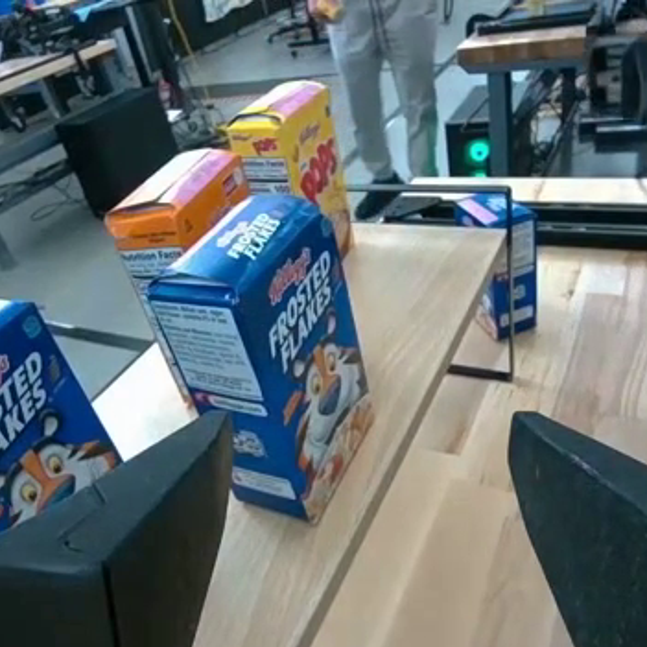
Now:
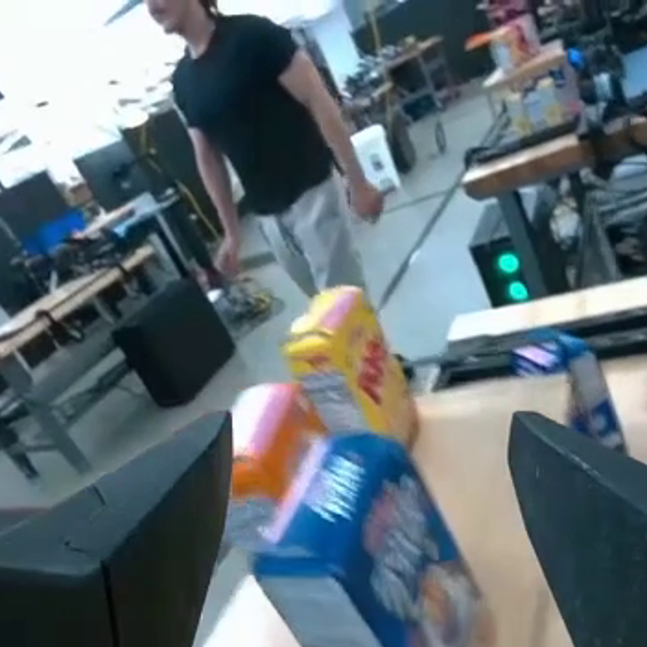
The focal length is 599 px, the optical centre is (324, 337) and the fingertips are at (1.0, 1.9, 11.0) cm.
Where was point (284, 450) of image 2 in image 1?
[206, 212]
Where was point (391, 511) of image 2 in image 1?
[301, 274]
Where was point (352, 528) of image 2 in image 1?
[257, 270]
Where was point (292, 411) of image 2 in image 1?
[223, 178]
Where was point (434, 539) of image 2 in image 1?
[336, 319]
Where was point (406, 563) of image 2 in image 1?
[302, 323]
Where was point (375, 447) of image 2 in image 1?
[302, 211]
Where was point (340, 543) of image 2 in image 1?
[241, 276]
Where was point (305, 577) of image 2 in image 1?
[199, 304]
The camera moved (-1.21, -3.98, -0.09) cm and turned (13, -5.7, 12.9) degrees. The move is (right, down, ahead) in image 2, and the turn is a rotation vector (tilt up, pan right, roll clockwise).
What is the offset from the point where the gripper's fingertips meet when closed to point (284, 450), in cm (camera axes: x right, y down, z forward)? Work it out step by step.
In image 1: (206, 212)
Lens distortion: small
Corrected for the turn = (206, 212) rotated by (-13, 5.7, -12.9) degrees = (259, 371)
Parallax in y = 371 - 450 = -79 px
Pixels from centre = 371 - 337 = 34 px
Depth = (focal length × move down - pixels from centre × move ahead) / parallax = (599 × (-3.98) - 34 × (-0.09)) / (-79) = (-2384.02 - (-3.06)) / (-79) = -2380.96 / (-79) = 30.1 cm
Right of the camera = (x - centre x) × depth / focal length = (284 - 324) × 30.1 / 599 = -2.0 cm
Down from the camera = (y - centre y) × depth / focal length = (450 - 337) × 30.1 / 599 = 5.7 cm
Offset = (right, down, depth) - fingertips = (-2.0, 5.7, 30.1) - (1.0, 1.9, 11.0) = (-3.0, 3.8, 19.1) cm
If I closed now, would that point be between the fingertips? no
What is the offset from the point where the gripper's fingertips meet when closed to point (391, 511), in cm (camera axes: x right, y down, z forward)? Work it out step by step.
In image 1: (301, 274)
Lens distortion: small
Corrected for the turn = (301, 274) rotated by (-13, 5.7, -12.9) degrees = (362, 409)
Parallax in y = 409 - 511 = -102 px
Pixels from centre = 409 - 337 = 72 px
Depth = (focal length × move down - pixels from centre × move ahead) / parallax = (599 × (-3.98) - 72 × (-0.09)) / (-102) = (-2384.02 - (-6.48)) / (-102) = -2377.54 / (-102) = 23.3 cm
Right of the camera = (x - centre x) × depth / focal length = (391 - 324) × 23.3 / 599 = 2.6 cm
Down from the camera = (y - centre y) × depth / focal length = (511 - 337) × 23.3 / 599 = 6.8 cm
Offset = (right, down, depth) - fingertips = (2.6, 6.8, 23.3) - (1.0, 1.9, 11.0) = (1.6, 4.9, 12.3) cm
If I closed now, would that point be between the fingertips? no
